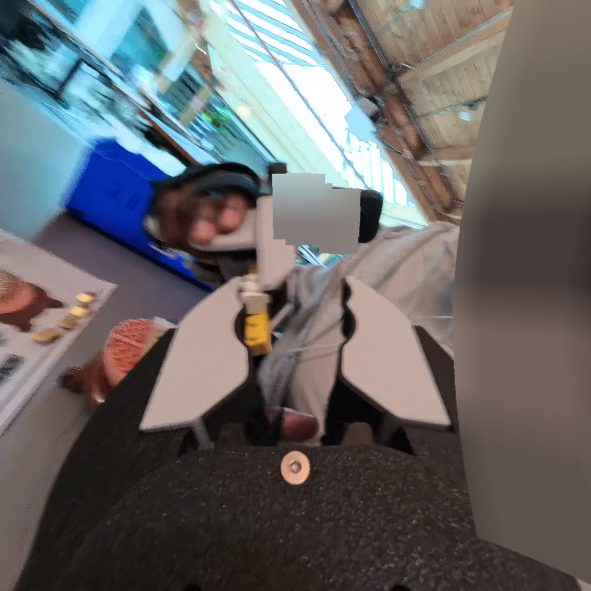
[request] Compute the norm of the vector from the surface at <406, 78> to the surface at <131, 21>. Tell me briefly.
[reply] About 4.51 m apart.
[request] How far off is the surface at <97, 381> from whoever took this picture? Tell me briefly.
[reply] About 0.18 m from the camera.
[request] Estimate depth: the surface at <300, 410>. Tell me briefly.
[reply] Approximately 0.23 m.
